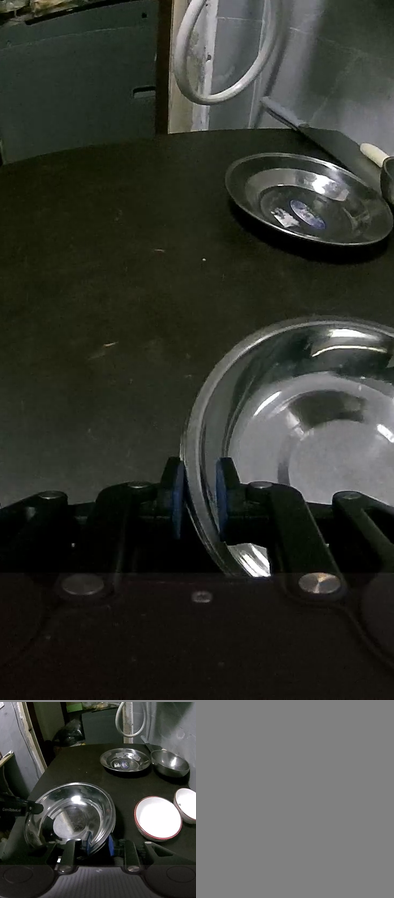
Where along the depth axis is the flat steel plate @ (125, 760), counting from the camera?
37.6 cm
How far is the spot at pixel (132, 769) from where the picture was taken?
33.7 cm
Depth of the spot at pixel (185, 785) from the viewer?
27.3 cm
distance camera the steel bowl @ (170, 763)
30.2 cm
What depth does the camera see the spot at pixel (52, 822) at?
20.8 cm
